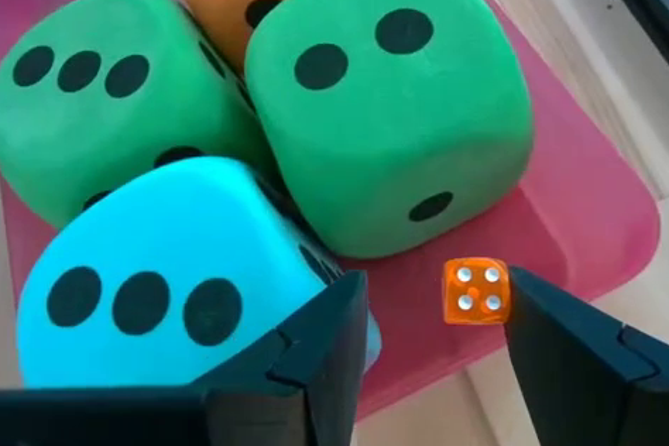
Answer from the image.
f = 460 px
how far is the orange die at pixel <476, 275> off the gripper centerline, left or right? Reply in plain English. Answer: 0.7 centimeters right, approximately.
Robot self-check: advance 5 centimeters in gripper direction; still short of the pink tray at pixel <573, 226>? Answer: Yes.
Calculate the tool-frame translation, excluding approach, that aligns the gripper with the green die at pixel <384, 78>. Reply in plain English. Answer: Move 1.5 centimeters left and 4.6 centimeters up.
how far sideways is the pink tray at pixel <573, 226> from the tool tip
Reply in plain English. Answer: It's 6.2 centimeters right.
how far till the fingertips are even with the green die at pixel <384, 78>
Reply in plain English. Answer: Estimated 4.4 centimeters.
